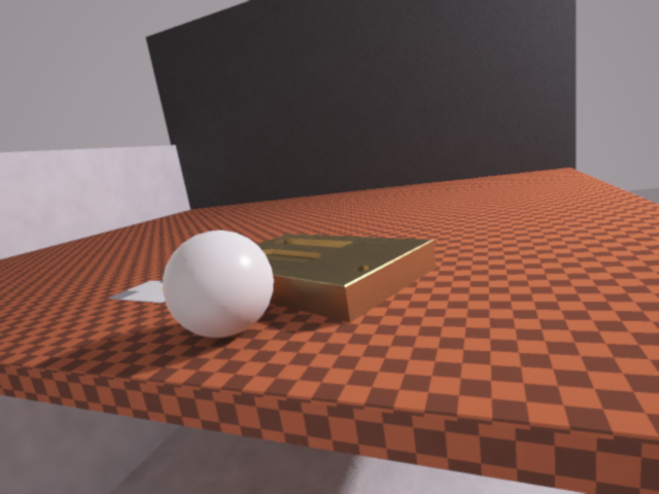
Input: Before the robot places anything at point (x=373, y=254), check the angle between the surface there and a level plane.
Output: 0°
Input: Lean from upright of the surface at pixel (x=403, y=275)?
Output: 0°
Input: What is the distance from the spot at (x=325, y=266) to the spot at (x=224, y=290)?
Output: 9.8 cm
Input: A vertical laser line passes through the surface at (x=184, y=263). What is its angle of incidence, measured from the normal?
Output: 50°
